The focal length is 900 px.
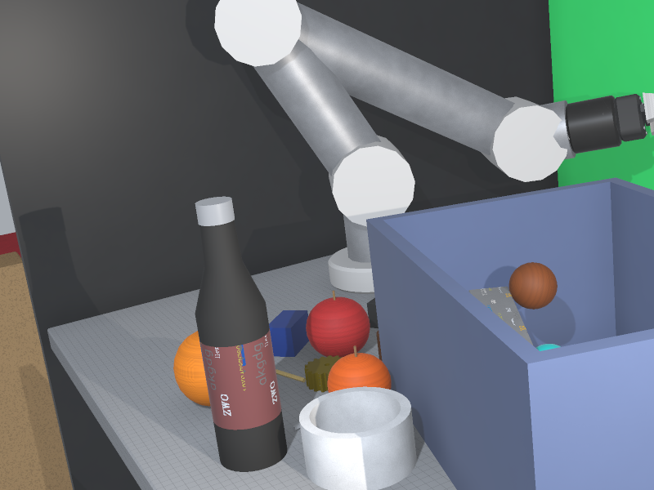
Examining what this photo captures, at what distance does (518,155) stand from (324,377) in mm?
498

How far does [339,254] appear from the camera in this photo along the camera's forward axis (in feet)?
4.078

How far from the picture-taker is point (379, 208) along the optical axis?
114.8 cm

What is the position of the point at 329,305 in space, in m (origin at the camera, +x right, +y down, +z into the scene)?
(0.003, 0.065, 0.959)

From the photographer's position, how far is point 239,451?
0.759m

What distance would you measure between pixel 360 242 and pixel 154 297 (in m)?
0.304

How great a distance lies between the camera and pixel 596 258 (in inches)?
35.65

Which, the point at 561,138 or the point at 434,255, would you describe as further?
the point at 561,138

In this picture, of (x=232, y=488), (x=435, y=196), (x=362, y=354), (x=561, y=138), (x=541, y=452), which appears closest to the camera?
(x=541, y=452)

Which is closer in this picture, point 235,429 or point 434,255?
point 235,429

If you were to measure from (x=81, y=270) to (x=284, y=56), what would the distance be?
0.396 m

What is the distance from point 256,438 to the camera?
0.757 meters

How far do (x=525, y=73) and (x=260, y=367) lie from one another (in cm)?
90.7

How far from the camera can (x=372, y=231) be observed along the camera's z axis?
843 millimetres

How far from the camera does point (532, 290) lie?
0.795m

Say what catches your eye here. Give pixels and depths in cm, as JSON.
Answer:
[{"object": "block", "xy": [288, 332], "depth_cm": 99.0}, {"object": "ball", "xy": [533, 285], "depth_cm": 79.5}]

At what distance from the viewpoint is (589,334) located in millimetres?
925

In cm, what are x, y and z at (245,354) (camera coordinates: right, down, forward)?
(-6.7, 9.0, 73.7)
